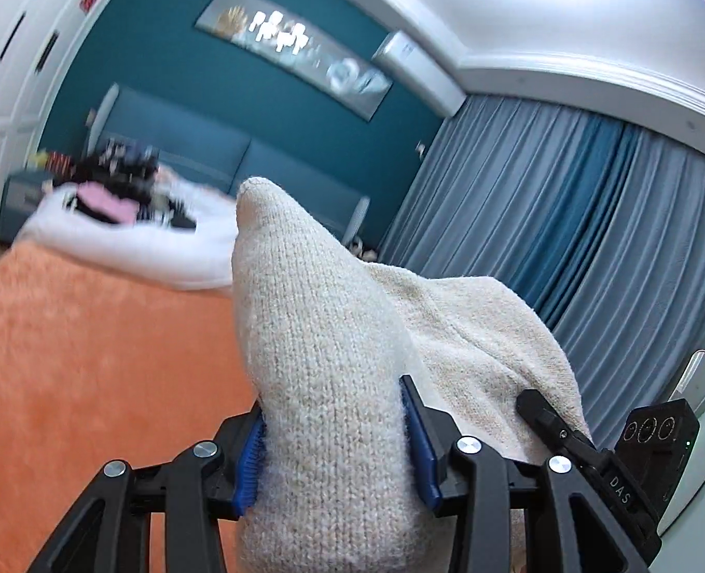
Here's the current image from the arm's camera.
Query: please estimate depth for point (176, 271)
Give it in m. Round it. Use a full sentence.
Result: From the lens, point (176, 271) is about 0.98 m away.
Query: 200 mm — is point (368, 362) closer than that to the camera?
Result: Yes
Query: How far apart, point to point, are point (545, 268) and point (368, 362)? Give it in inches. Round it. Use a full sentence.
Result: The actual distance between point (545, 268) and point (368, 362) is close to 74 in.
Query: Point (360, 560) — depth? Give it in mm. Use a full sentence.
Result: The estimated depth of point (360, 560) from the camera is 58 mm.
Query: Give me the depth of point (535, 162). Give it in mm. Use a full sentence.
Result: The distance from the camera to point (535, 162) is 1758 mm.
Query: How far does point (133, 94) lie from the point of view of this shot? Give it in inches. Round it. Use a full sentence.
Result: Looking through the camera, point (133, 94) is about 49 in away.
